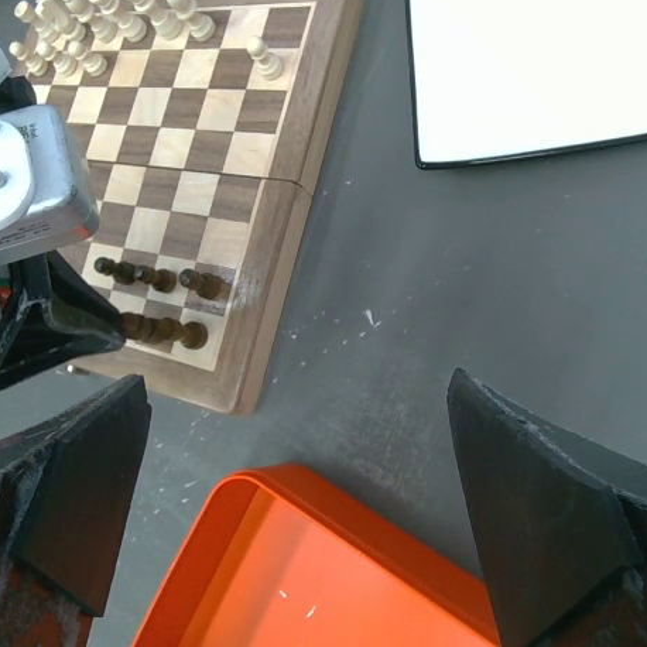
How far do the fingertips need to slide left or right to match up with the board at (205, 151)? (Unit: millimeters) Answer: 66 mm left, approximately.
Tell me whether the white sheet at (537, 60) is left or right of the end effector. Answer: Right for the white sheet at (537, 60).
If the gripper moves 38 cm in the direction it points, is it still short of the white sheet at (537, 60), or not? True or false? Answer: false
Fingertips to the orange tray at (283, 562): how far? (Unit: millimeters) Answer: The fingertips are 206 mm from the orange tray at (283, 562).
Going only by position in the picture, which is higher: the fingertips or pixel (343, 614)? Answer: The fingertips are higher in the picture.
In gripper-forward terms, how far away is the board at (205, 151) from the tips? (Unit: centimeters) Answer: Estimated 23 cm.
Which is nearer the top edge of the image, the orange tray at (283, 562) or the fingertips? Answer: The fingertips are closer to the top edge than the orange tray at (283, 562).
